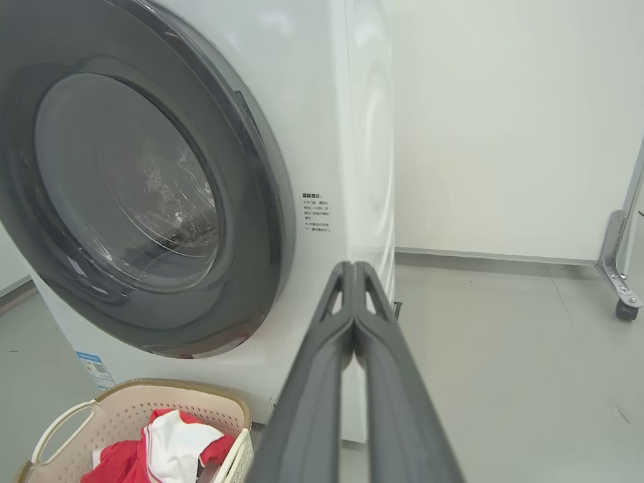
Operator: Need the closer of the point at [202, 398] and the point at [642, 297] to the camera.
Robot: point at [202, 398]
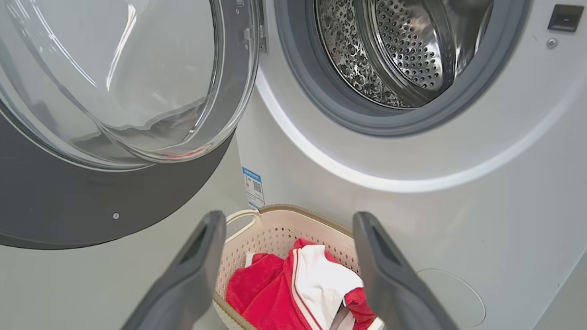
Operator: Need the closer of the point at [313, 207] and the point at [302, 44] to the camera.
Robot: point at [302, 44]
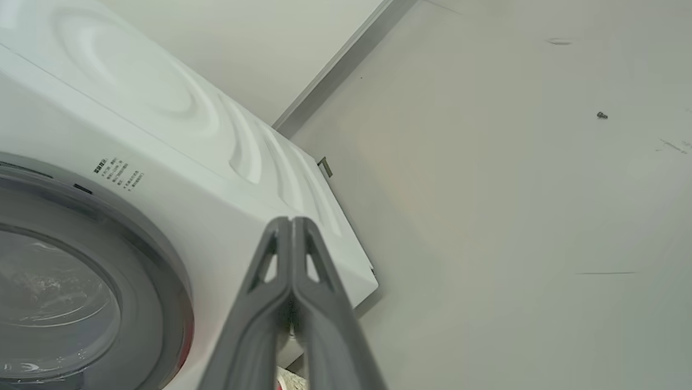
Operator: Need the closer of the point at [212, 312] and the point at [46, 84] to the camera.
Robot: point at [46, 84]
